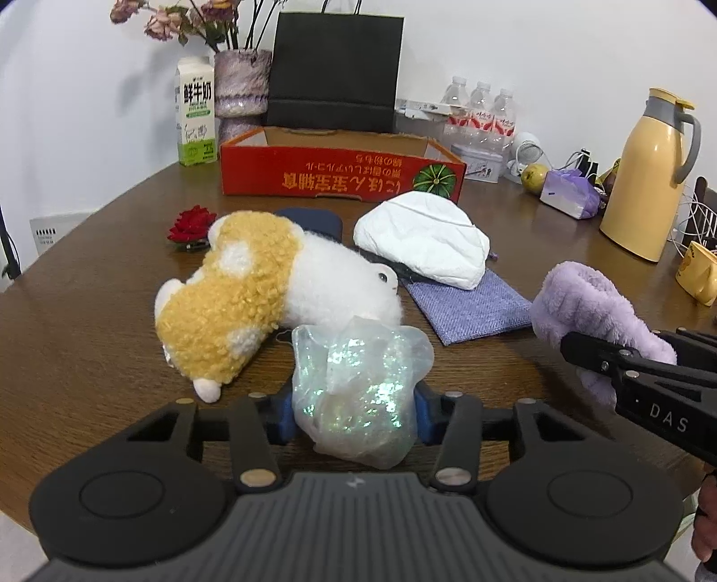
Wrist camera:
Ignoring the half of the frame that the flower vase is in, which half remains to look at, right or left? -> right
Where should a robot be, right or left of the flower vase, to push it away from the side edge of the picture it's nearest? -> left
